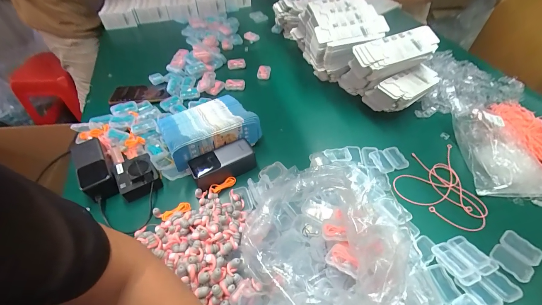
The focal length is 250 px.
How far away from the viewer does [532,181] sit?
492mm

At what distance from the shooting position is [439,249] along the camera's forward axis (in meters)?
0.408

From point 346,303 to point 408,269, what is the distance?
11.9 cm

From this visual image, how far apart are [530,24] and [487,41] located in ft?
0.614

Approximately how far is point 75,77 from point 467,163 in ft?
5.440

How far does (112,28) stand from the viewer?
1099 mm

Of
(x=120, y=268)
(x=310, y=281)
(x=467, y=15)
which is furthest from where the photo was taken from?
(x=467, y=15)

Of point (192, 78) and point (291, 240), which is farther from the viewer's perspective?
point (192, 78)

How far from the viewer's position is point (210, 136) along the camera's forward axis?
1.637 ft

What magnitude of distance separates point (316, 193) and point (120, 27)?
1159 mm

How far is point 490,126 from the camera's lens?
0.535m

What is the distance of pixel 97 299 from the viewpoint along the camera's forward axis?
0.844 ft

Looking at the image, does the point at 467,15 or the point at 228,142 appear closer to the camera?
the point at 228,142

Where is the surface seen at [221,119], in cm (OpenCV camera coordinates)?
(-10.9, -7.2, 54.7)

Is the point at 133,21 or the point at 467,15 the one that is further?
the point at 467,15

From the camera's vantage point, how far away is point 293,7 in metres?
0.807

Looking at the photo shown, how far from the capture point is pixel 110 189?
0.508m

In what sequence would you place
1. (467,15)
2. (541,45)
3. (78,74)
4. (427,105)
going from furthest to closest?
(467,15)
(78,74)
(541,45)
(427,105)

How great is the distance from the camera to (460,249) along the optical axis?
1.368 ft

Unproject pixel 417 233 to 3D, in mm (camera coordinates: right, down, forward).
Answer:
(255, 142, 438)

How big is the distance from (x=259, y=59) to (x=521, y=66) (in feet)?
4.007

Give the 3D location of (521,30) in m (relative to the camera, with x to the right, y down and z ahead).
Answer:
(1.156, -0.564, 1.157)

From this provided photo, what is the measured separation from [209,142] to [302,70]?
1.427ft
